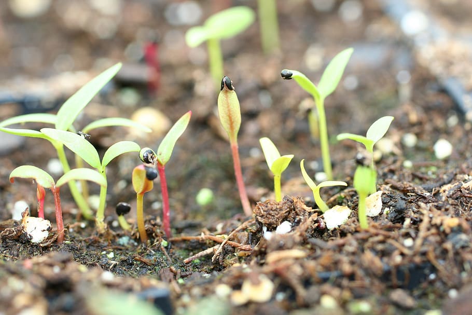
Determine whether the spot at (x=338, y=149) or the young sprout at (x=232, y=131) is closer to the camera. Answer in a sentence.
The young sprout at (x=232, y=131) is closest.

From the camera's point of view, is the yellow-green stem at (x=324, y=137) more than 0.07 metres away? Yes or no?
yes

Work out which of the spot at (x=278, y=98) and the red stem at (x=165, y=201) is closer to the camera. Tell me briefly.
the red stem at (x=165, y=201)

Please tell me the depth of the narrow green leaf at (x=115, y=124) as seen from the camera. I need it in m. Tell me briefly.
Maybe 0.118 metres.

